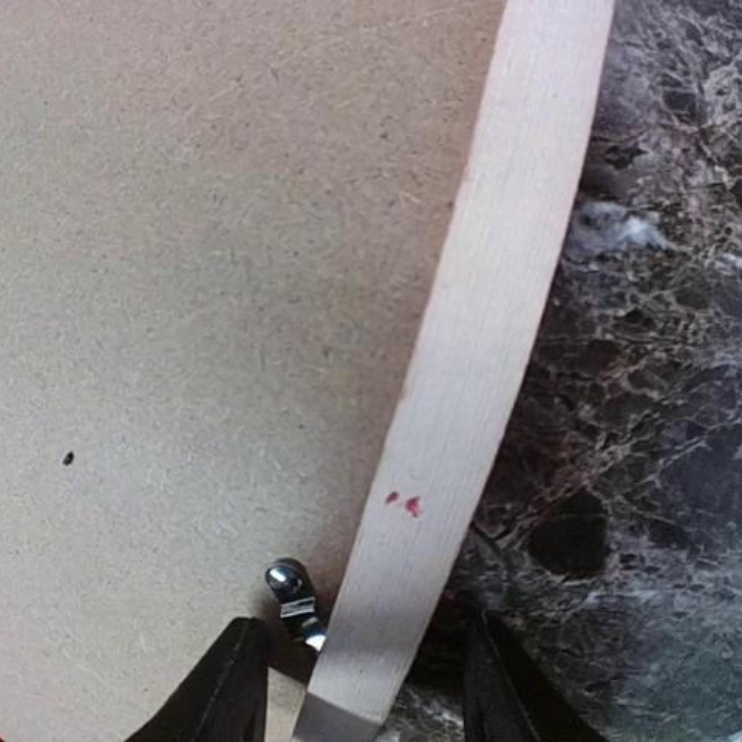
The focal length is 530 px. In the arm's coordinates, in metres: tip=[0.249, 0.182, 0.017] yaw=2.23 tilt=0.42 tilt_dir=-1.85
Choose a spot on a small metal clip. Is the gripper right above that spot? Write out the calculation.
Small metal clip: at (286, 578)
Going straight down, the gripper lands at: (365, 640)
Offset right in the image ~ -0.013 m
Offset up in the image ~ 0.014 m
Image right, in the arm's axes = (cos(yaw), sin(yaw)) = (cos(2.23), sin(2.23)) = (-0.612, 0.790)
Image up, in the arm's axes = (-sin(yaw), cos(yaw)) = (-0.790, -0.612)
Move = offset right * image right + offset up * image up = -0.013 * (-0.612, 0.790) + 0.014 * (-0.790, -0.612) = (-0.003, -0.019) m
New position = tip + move = (0.249, 0.182) + (-0.003, -0.019) = (0.246, 0.163) m
Length of the move = sqrt((-0.003)**2 + (-0.019)**2) = 0.019 m
Lined up (within 0.02 m)? 0.019 < 0.02, so yes
